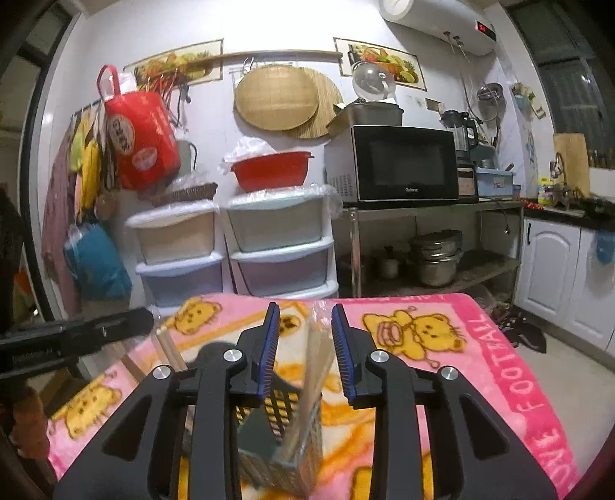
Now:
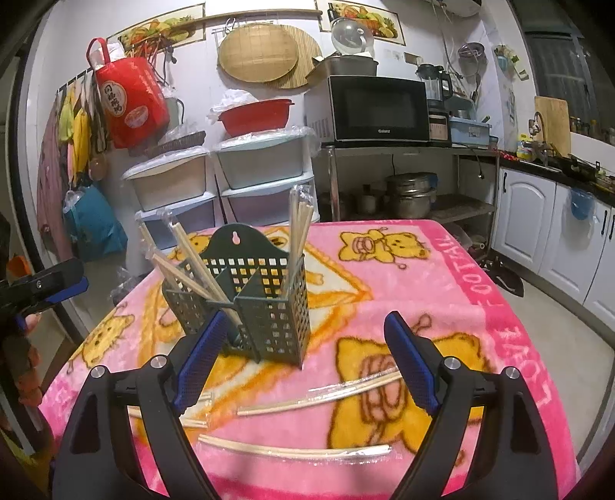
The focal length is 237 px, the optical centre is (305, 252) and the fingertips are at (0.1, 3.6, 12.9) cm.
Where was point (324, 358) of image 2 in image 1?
[336, 491]
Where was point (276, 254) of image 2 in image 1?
[284, 388]
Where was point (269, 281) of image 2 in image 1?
[275, 413]
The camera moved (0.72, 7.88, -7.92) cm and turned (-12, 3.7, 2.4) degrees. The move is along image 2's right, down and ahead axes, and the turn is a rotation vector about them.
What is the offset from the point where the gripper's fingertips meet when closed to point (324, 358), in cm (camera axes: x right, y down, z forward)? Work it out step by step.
Same point in image 1: (336, 491)
Lens distortion: too large to triangulate
Estimated depth ~ 27.6 cm
Right of the camera ~ 2.4 cm
Down from the camera ~ 13.2 cm
From the fingertips = (right, down, depth) - fingertips = (2.4, 13.2, 27.6) - (0.1, 3.6, 12.9) = (2.3, 9.6, 14.7) cm
Between the fingers? no
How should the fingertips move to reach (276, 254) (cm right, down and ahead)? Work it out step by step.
Same point in image 1: (284, 388)
Lens distortion: too large to triangulate
Estimated depth ~ 28.5 cm
Right of the camera = (x - centre x) * depth / focal length = (276 - 305) * 28.5 / 237 = -3.5 cm
Down from the camera = (y - centre y) * depth / focal length = (254 - 252) * 28.5 / 237 = 0.2 cm
From the fingertips = (right, down, depth) - fingertips = (-3.5, 0.2, 28.5) - (0.1, 3.6, 12.9) = (-3.6, -3.4, 15.6) cm
Between the fingers? no
